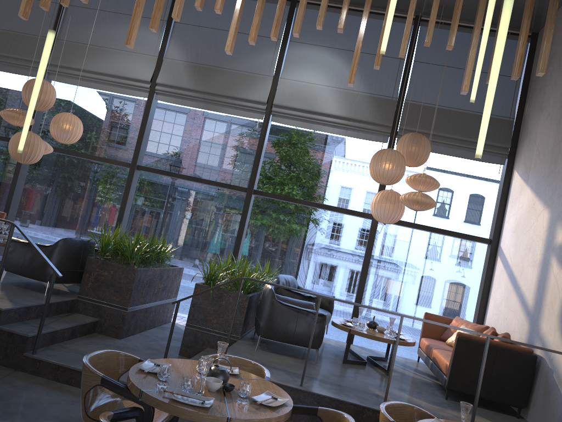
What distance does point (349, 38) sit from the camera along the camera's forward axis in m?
8.03

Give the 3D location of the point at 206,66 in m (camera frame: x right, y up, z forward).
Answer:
(-1.27, 2.46, 8.28)

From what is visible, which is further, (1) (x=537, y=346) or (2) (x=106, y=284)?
(2) (x=106, y=284)

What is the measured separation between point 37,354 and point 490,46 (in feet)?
24.9

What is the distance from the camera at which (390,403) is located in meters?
3.76

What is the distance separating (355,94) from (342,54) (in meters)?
0.72

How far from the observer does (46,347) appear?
5.10 meters

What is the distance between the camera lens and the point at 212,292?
6.00 metres

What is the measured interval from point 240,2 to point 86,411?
4.28m

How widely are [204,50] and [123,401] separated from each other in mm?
6365

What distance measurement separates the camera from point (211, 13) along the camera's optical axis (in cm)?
839

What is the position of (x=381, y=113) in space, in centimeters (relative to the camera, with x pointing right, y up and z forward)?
(160, 156, 779)

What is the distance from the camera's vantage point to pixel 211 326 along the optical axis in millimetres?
5960

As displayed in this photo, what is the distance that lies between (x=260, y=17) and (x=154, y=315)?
4336mm

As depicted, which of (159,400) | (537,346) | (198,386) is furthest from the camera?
(537,346)

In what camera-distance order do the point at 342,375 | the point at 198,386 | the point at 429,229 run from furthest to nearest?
the point at 429,229 > the point at 342,375 > the point at 198,386

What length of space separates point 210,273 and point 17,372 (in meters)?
2.24

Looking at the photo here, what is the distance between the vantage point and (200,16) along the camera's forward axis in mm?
8410

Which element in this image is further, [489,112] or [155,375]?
[155,375]

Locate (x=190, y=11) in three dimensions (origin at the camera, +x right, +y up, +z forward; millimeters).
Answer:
(-1566, 3461, 8443)

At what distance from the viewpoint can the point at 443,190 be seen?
957 inches

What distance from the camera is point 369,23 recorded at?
26.3ft

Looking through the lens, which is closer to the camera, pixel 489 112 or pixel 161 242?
pixel 489 112
